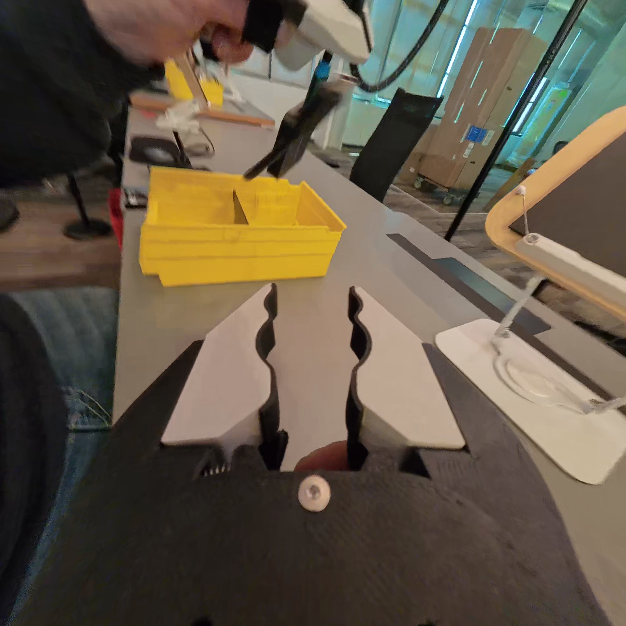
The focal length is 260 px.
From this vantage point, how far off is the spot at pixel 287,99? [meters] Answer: 4.407 m
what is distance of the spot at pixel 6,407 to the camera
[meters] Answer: 0.209 m
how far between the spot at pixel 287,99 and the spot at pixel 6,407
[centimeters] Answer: 557.0 cm
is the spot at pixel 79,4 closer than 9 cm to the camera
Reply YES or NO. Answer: NO
